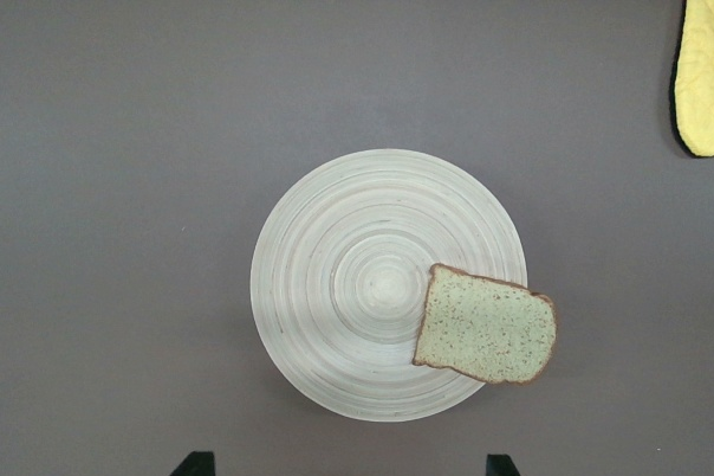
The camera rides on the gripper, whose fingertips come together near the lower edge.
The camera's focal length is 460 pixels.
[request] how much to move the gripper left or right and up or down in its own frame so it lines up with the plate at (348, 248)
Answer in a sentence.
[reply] It's 2.8 cm left and 7.7 cm up.
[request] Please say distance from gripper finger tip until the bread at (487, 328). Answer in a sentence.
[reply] That's about 34.6 cm.
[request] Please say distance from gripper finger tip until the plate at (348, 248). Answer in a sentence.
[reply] That's about 37.1 cm.
